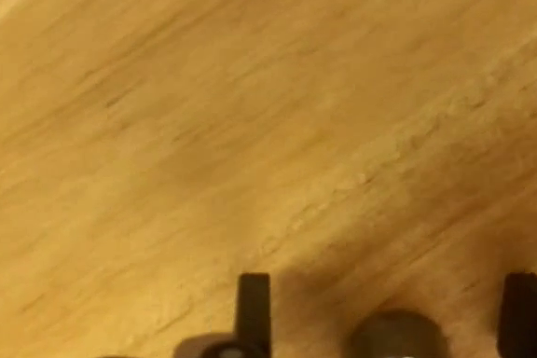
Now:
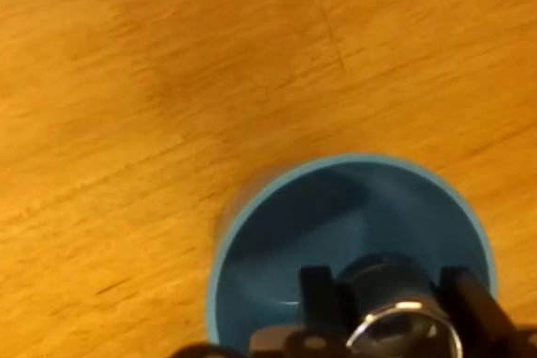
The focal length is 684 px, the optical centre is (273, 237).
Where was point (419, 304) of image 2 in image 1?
moved
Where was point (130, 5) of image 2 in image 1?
out of view
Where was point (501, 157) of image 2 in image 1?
out of view
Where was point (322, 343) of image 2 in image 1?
on the gripper
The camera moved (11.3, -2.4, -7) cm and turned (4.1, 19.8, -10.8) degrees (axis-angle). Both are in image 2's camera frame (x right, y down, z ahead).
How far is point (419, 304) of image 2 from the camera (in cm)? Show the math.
Match in image 1: it moved, so can't triangulate
Depth ≈ 15.4 cm
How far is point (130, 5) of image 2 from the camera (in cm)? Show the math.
Match in image 1: out of view, so can't triangulate
Depth ≈ 23.9 cm
